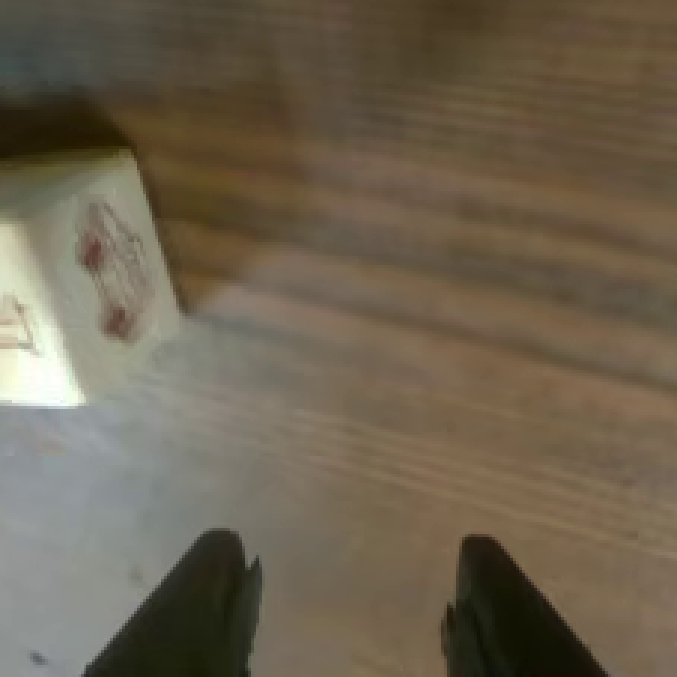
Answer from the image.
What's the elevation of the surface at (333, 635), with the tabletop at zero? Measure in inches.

It's 0.0 inches up.

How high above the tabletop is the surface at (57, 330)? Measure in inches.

It's 1.1 inches up.

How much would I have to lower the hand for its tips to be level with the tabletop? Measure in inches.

The tips are 2.2 inches up.

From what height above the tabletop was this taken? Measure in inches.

It's 4.8 inches up.

